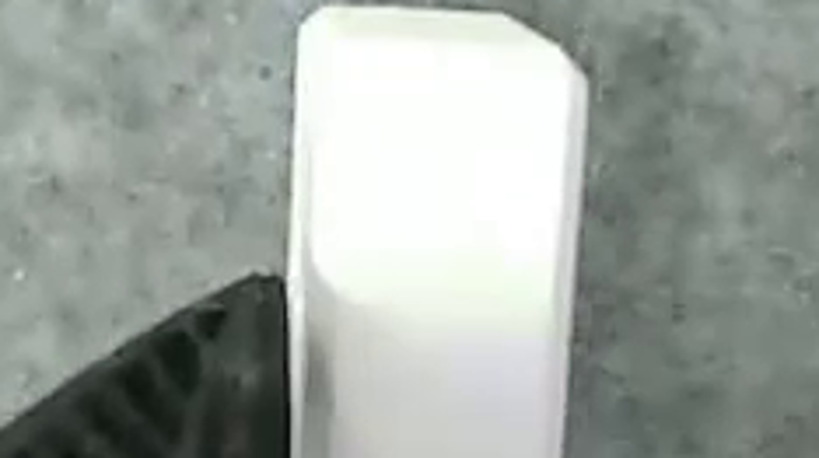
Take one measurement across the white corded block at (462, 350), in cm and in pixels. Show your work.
Physical size ~ 2.2 cm
Opposite edges: (288, 342), (568, 356)
Size in pixels = sqrt((568 - 288)**2 + (356 - 342)**2) = 280 px
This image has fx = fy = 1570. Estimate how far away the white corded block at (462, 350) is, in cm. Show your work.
Depth = focal length * physical size / size in pixels = 1570 * 2.2 / 280 = 12.3 cm
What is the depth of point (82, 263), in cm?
15.0
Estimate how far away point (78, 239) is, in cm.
15.0
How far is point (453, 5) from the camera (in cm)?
15.2
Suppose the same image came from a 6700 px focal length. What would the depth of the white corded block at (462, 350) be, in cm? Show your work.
Depth = focal length * physical size / size in pixels = 6700 * 2.2 / 280 = 52.6 cm
